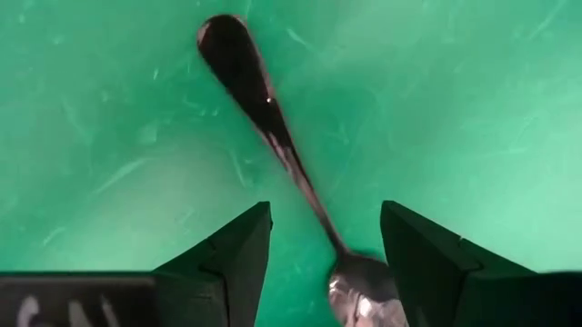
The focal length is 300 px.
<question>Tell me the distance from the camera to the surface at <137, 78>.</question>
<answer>It's roughly 10.0 centimetres from the lens.</answer>
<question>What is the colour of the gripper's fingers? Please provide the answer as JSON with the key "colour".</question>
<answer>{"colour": "black"}</answer>
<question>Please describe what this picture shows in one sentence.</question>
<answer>A metal spoon lies on a scuffed green surface, with its bowl near the two black fingers of a gripper.</answer>
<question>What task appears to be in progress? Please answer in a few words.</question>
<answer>Apparently picking up or placing a spoon.</answer>
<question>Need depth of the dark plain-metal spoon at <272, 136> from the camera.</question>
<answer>11.9 centimetres, roughly.</answer>
